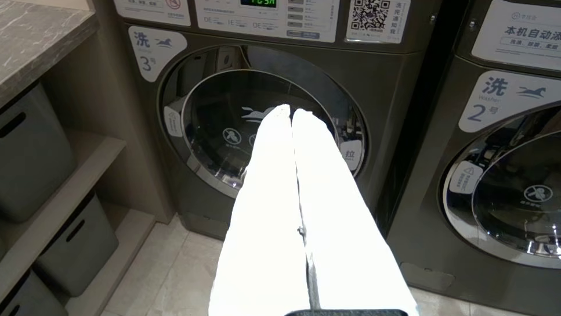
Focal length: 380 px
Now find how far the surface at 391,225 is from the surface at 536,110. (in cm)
About 52.6 centimeters apart.

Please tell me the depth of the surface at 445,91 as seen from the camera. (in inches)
Estimated at 30.8 inches.

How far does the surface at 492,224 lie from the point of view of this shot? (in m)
It's 0.992 meters away.

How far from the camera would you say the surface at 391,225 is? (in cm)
It's 115.0 centimeters away.

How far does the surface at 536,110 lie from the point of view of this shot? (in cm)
It's 73.9 centimeters away.

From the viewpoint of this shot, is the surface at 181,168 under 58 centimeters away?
Nope

